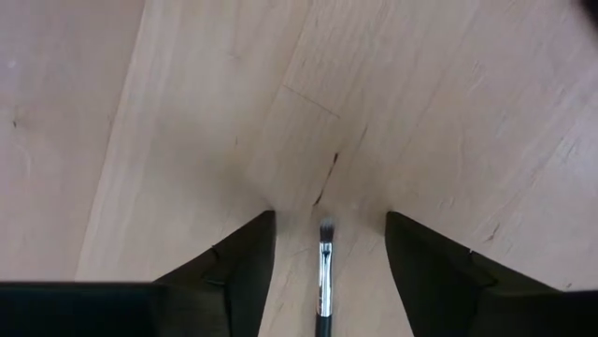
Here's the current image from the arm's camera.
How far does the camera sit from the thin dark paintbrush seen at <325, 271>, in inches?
4.1

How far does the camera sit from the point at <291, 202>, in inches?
3.9

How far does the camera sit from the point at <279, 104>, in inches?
3.5

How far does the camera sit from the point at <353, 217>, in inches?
3.9

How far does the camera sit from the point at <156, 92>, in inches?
3.5

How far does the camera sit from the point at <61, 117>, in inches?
3.7

